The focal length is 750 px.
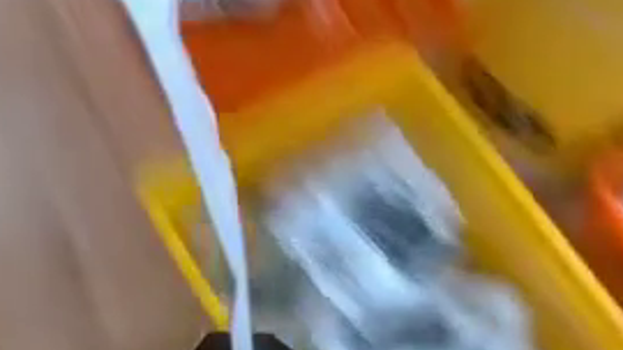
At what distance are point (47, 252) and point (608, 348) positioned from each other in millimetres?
204

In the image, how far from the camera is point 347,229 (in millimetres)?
264

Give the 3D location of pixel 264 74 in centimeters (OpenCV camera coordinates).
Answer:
(-2.2, -4.4, 33.5)

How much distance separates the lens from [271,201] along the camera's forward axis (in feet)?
0.892

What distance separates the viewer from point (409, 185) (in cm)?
28.7

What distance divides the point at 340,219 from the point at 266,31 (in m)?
0.118

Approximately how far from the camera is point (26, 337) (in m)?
0.270

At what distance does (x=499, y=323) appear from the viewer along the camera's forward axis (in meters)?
0.270

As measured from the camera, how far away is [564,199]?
0.325 m

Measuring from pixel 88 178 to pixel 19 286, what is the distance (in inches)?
2.13

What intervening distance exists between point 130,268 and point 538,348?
0.508ft

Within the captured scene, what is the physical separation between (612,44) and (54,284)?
211mm

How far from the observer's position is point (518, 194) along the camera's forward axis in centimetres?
26.7

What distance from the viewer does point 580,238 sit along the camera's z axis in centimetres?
29.6

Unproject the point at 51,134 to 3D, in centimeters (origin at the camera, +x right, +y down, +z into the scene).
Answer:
(-11.2, -1.8, 31.0)

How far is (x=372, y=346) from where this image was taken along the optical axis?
0.249 meters

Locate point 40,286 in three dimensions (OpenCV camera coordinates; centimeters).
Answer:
(-10.7, 4.4, 28.0)
